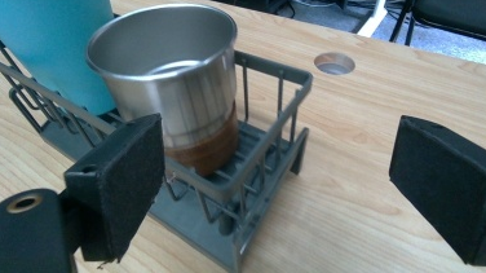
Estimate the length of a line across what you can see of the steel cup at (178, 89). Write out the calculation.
True size ≈ 6.3 cm
Endpoints: (110, 88), (235, 90)
Size in pixels = sqrt((235 - 110)^2 + (90 - 88)^2) = 125 px
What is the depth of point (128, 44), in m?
0.175
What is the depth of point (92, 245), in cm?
6.4
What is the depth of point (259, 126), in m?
0.278
